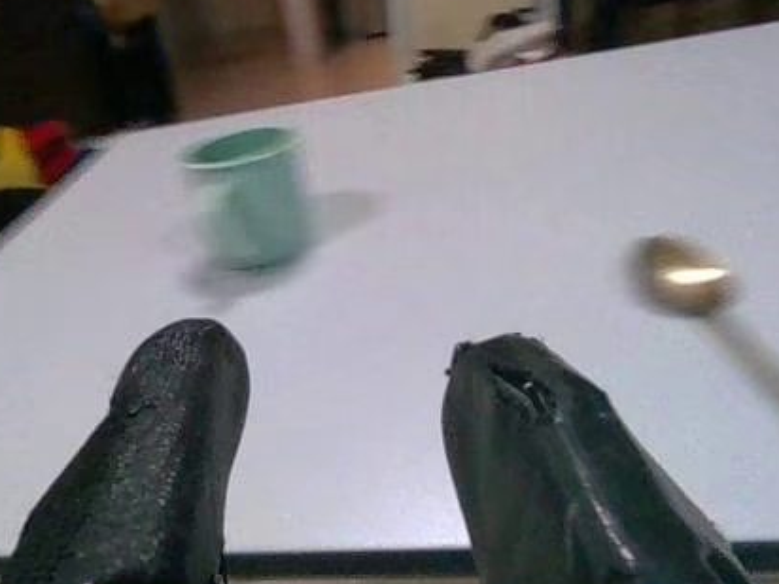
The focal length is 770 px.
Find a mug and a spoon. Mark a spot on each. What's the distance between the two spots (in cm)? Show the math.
Mug: at (248, 197), depth ≈ 48.6 cm
Spoon: at (728, 331), depth ≈ 35.8 cm
Offset across the image ≈ 24.3 cm
Depth offset = 48.6 - 35.8 = 12.8 cm
Straight-line distance = sqrt(offset across the image^2 + depth offset^2) = sqrt(24.3^2 + 12.8^2) = 27.5 cm
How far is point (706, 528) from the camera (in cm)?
6.2
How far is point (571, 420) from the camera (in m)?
0.07
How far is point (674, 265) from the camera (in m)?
0.39
